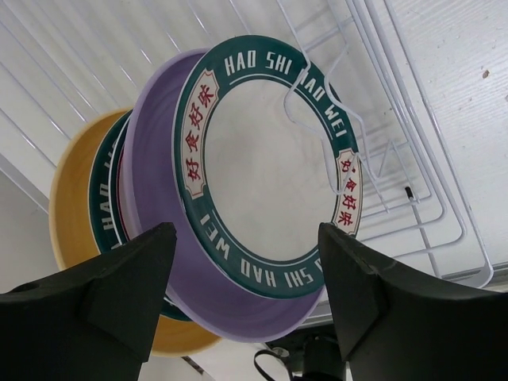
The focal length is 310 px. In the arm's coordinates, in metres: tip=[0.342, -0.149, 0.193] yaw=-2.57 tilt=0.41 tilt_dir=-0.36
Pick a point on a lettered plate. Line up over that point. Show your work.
Lettered plate: at (256, 194)
Going straight down, the gripper lands at: (281, 147)
Gap right in the image ≈ -0.009 m
Gap up in the image ≈ -0.017 m
Image right, in the arm's axes = (cos(yaw), sin(yaw)) = (cos(-2.57), sin(-2.57)) = (-0.841, -0.541)
Image up, in the arm's axes = (-sin(yaw), cos(yaw)) = (0.541, -0.841)
Move = gap right × image right + gap up × image up = -0.009 × (-0.841, -0.541) + (-0.017) × (0.541, -0.841) = (-0.002, 0.019) m
New position = tip + move = (0.342, -0.149) + (-0.002, 0.019) = (0.340, -0.130) m
Length of the move = √((-0.002)² + 0.019²) = 0.019 m
Already lined up (within 0.02 m)? 0.019 < 0.02, so yes
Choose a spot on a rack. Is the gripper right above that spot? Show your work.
Rack: at (90, 53)
Going straight down, the gripper lands at: (281, 147)
Gap right in the image ≈ -0.206 m
Gap up in the image ≈ 0.049 m
Image right, in the arm's axes = (cos(yaw), sin(yaw)) = (cos(-2.57), sin(-2.57)) = (-0.841, -0.541)
Image up, in the arm's axes = (-sin(yaw), cos(yaw)) = (0.541, -0.841)
Move = gap right × image right + gap up × image up = -0.206 × (-0.841, -0.541) + 0.049 × (0.541, -0.841) = (0.200, 0.070) m
New position = tip + move = (0.342, -0.149) + (0.200, 0.070) = (0.542, -0.079) m
Length of the move = √(0.200² + 0.070²) = 0.212 m
Lined up (within 0.02 m)? 0.212 ≥ 0.02, so no
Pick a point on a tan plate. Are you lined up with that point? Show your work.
Tan plate: at (177, 339)
Going straight down, the gripper lands at: (281, 147)
Gap right in the image ≈ -0.052 m
Gap up in the image ≈ -0.109 m
Image right, in the arm's axes = (cos(yaw), sin(yaw)) = (cos(-2.57), sin(-2.57)) = (-0.841, -0.541)
Image up, in the arm's axes = (-sin(yaw), cos(yaw)) = (0.541, -0.841)
Move = gap right × image right + gap up × image up = -0.052 × (-0.841, -0.541) + (-0.109) × (0.541, -0.841) = (-0.015, 0.120) m
New position = tip + move = (0.342, -0.149) + (-0.015, 0.120) = (0.327, -0.029) m
Length of the move = √((-0.015)² + 0.120²) = 0.121 m
Lined up (within 0.02 m)? 0.121 ≥ 0.02, so no
